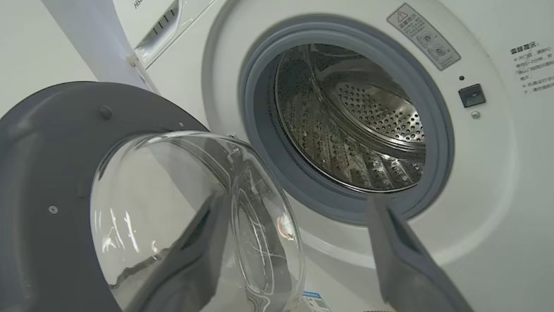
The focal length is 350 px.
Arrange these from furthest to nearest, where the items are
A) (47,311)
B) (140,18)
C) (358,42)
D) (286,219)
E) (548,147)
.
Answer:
1. (140,18)
2. (286,219)
3. (358,42)
4. (548,147)
5. (47,311)

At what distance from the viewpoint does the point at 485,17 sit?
0.276 m

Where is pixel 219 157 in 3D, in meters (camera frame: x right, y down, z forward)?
(-0.066, 0.003, 0.403)

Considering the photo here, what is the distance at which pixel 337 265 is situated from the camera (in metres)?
0.597

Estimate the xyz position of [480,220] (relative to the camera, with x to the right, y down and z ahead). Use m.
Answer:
(0.243, 0.078, 0.407)

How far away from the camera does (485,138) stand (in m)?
0.348

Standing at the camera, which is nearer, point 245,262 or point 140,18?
point 245,262

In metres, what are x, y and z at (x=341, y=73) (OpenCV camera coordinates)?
(0.134, -0.171, 0.711)

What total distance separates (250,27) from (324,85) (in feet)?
1.151

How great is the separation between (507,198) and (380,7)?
9.50 inches

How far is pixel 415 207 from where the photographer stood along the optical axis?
0.454m

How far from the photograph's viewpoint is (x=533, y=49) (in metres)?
0.268

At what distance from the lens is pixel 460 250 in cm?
43.9

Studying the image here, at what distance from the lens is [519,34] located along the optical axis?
0.878ft

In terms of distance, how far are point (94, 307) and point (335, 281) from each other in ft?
1.515

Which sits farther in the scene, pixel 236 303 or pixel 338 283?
pixel 338 283

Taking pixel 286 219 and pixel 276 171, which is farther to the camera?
pixel 276 171

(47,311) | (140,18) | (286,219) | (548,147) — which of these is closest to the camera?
(47,311)

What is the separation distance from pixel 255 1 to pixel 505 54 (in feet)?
0.900

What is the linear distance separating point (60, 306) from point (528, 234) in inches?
17.31

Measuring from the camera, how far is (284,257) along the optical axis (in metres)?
0.410

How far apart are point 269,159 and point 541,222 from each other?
361mm

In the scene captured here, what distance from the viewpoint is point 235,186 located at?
404mm
